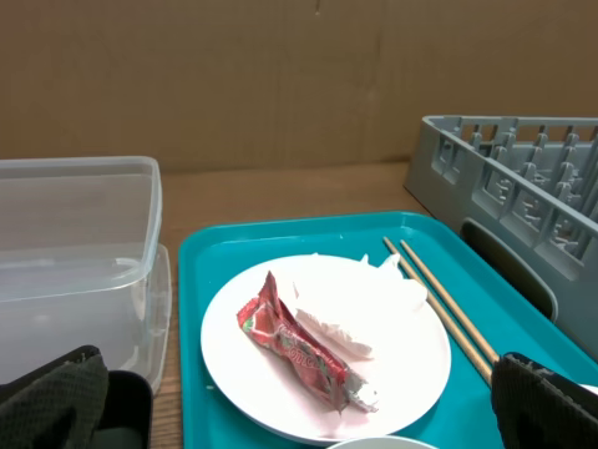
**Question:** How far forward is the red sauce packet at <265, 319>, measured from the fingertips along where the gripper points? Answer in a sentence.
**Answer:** In the gripper's forward direction, the gap from the tips to the red sauce packet at <265, 319> measures 0.178 m.

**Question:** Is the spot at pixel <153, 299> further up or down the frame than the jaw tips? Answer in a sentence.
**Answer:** In the frame, the spot at pixel <153, 299> appears further up.

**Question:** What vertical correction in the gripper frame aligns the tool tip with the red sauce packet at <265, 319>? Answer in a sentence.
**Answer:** In the tool frame, the vertical correction needed to align with the red sauce packet at <265, 319> is 0.130 m down.

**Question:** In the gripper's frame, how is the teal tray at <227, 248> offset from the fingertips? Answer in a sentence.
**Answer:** Using the gripper's own axes, the move from the fingertips to the teal tray at <227, 248> is 0.078 m to the left, 0.138 m down and 0.303 m forward.

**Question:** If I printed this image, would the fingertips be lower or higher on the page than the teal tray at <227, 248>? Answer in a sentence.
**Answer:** In the image, the fingertips appear lower than the teal tray at <227, 248>.

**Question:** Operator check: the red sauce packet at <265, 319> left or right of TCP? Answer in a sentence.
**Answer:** Measured against the claw, the red sauce packet at <265, 319> lies left.

